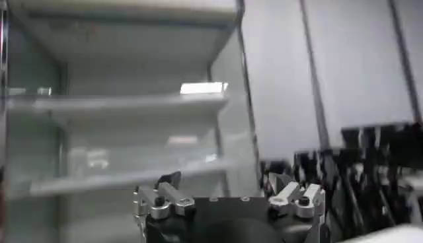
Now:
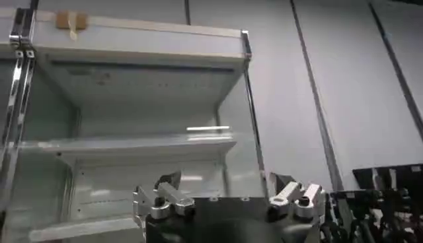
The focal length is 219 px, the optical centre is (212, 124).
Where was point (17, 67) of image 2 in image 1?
out of view
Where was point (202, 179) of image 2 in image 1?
[195, 139]
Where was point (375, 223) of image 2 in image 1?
[355, 176]
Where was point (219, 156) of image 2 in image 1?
[211, 114]
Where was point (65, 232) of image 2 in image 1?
[65, 186]
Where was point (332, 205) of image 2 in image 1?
[319, 161]
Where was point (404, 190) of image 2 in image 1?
[386, 147]
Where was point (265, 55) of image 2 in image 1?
[261, 9]
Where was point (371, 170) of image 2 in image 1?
[357, 129]
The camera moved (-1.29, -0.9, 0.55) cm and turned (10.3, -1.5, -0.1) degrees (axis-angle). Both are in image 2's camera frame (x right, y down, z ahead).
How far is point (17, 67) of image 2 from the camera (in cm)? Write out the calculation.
Match in image 1: out of view, so can't triangulate
Estimated depth ≈ 85.6 cm
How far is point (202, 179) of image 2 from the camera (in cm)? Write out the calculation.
Match in image 1: (195, 139)
Lens distortion: small
Corrected for the turn = (195, 139) rotated by (-10.3, 1.5, 0.1) degrees = (200, 179)
Shift in x = 200 − 202 = -2 px, too small to triangulate
Estimated depth ≈ 141.2 cm
